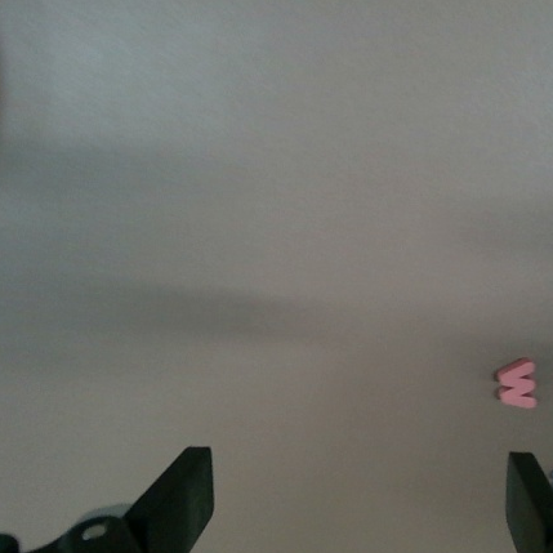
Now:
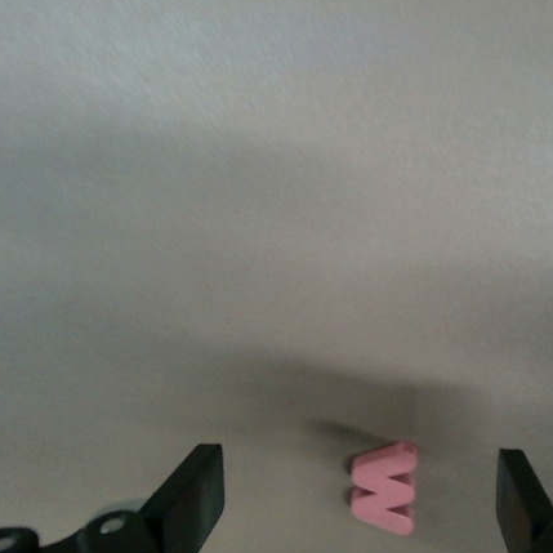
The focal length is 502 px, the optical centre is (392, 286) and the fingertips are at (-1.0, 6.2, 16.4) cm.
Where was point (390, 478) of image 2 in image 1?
[521, 378]
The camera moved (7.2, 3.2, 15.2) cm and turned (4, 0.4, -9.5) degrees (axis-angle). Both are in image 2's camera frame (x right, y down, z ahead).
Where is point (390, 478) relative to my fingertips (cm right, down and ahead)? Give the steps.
Match in image 1: (521, 378)
Lens distortion: small
Corrected for the turn = (521, 378) rotated by (-4, -0.4, 9.5) degrees = (499, 435)
Shift in x = 499 - 390 = 109 px
Pixels from centre = 499 - 392 = 107 px
Depth = (focal length * move right - pixels from centre * move ahead) / shift = (502 * 7.2 - 107 * 15.2) / 109 = (3614.4 - 1626.4) / 109 = 1988 / 109 = 18.2 cm
Right of the camera = (x - centre x) * depth / focal length = (390 - 392) * 18.2 / 502 = -0.1 cm
Down from the camera = (y - centre y) * depth / focal length = (478 - 286) * 18.2 / 502 = 7.0 cm
From the fingertips = (right, down, depth) - fingertips = (-0.1, 7.0, 18.2) - (-1.0, 6.2, 16.4) = (0.9, 0.8, 1.8) cm
Between the fingers? no
